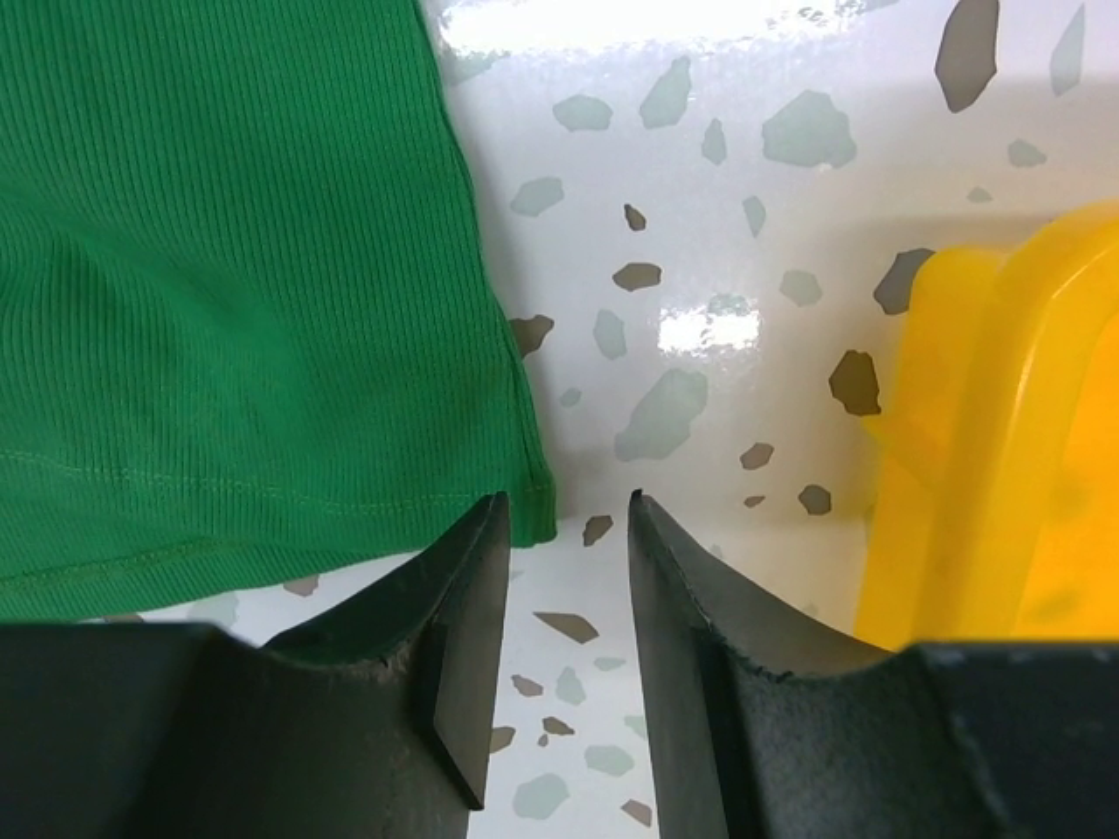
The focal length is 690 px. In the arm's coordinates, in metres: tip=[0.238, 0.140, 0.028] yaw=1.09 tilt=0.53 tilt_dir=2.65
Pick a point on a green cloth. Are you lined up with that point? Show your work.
Green cloth: pixel (263, 376)
Going straight down, the gripper lands at: (567, 473)
Gap right in the picture: about -0.066 m
Gap up in the picture: about 0.027 m
Picture right, in the arm's axes = (cos(yaw), sin(yaw)) = (cos(1.09), sin(1.09)) = (0.462, 0.887)
Picture up, in the arm's axes = (-sin(yaw), cos(yaw)) = (-0.887, 0.462)
Move = gap right * picture right + gap up * picture up = -0.066 * (0.462, 0.887) + 0.027 * (-0.887, 0.462) = (-0.054, -0.046) m
Goal = tip + move = (0.238, 0.140) + (-0.054, -0.046) = (0.184, 0.094) m
Distance to move = sqrt((-0.054)^2 + (-0.046)^2) = 0.071 m
Lined up (within 0.02 m)? 0.071 >= 0.02, so no
